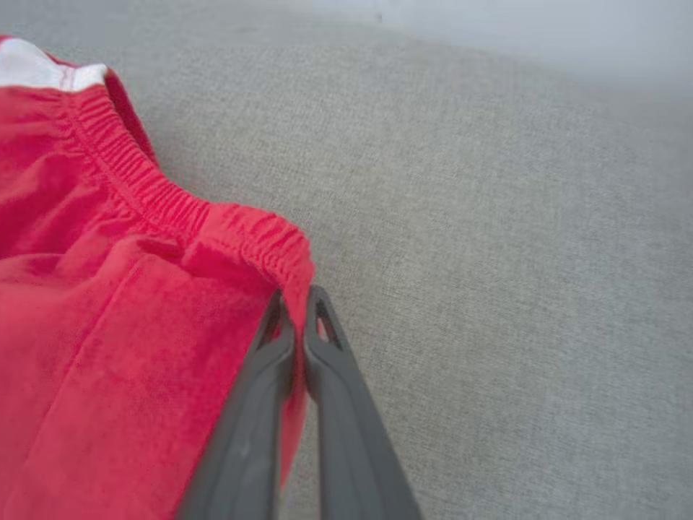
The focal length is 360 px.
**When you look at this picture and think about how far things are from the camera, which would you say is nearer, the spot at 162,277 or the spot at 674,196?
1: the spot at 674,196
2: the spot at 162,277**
2

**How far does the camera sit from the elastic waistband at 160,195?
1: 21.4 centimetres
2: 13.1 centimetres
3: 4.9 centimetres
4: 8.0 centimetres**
2

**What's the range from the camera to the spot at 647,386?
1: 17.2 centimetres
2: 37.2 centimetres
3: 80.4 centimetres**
1

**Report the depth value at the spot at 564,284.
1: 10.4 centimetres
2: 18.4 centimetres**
2

